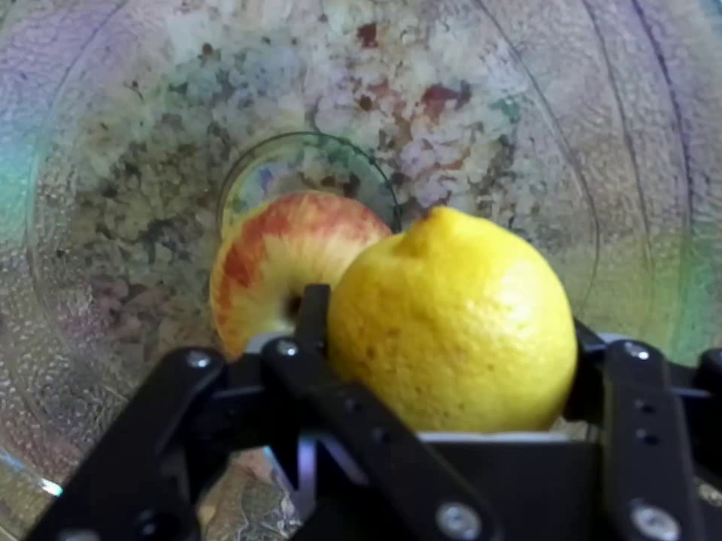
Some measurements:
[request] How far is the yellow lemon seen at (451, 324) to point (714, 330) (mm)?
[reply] roughly 109 millimetres
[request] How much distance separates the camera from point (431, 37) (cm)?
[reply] roughly 24.0 centimetres
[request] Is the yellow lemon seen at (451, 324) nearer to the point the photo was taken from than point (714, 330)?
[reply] yes
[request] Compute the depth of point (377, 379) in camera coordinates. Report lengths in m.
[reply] roughly 0.121 metres
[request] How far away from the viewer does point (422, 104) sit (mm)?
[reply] roughly 247 millimetres
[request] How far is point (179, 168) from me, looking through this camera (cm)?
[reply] roughly 26.1 centimetres
